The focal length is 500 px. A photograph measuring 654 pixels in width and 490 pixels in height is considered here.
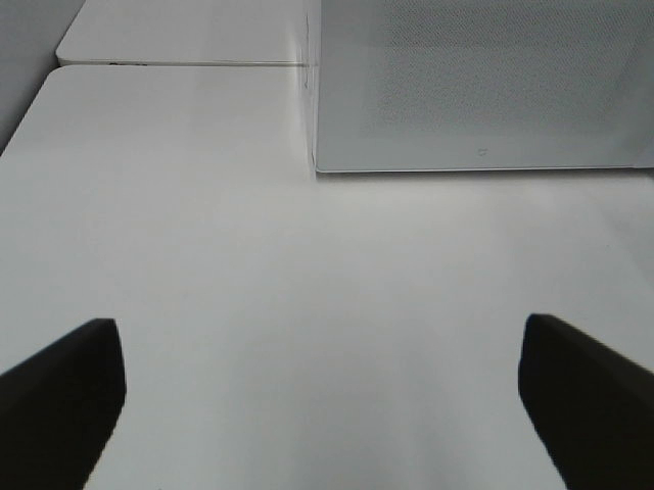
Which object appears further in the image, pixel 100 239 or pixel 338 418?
pixel 100 239

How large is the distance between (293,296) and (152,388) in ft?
0.41

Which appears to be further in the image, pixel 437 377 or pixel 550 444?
pixel 437 377

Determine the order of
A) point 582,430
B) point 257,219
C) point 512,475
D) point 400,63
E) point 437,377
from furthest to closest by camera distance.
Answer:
point 257,219 > point 400,63 > point 437,377 > point 512,475 > point 582,430

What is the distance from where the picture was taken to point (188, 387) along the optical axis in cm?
36.4

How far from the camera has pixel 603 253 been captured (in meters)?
0.45

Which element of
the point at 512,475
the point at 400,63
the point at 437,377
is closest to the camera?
the point at 512,475

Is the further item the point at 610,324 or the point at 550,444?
the point at 610,324

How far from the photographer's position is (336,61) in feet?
1.34

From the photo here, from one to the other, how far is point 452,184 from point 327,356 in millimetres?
230

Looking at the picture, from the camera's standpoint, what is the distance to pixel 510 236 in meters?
0.46

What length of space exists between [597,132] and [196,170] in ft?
1.30

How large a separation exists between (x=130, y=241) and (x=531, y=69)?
0.38 metres

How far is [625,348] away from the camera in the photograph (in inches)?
15.23

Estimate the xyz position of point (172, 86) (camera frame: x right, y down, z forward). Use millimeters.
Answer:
(-191, -171, 634)

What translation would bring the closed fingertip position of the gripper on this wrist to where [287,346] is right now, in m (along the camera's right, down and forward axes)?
(-0.029, 0.063, 0.266)

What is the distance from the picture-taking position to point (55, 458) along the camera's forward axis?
0.302 feet

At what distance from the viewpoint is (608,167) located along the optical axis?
527mm

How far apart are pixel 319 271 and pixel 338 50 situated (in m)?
0.18

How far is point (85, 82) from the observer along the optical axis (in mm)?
639

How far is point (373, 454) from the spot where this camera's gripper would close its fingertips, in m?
0.25

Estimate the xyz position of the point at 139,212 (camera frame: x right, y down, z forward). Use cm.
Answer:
(-17.7, -1.0, 48.4)

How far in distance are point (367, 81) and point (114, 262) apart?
26.9 cm

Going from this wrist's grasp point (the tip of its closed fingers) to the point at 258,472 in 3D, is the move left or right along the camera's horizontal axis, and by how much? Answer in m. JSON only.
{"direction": "left", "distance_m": 0.043}

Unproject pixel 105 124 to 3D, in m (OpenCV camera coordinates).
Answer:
(-0.250, -0.113, 0.579)

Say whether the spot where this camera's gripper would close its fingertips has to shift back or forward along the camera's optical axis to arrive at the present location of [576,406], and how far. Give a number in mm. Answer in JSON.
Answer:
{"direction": "back", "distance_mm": 21}

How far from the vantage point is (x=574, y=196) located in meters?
0.50
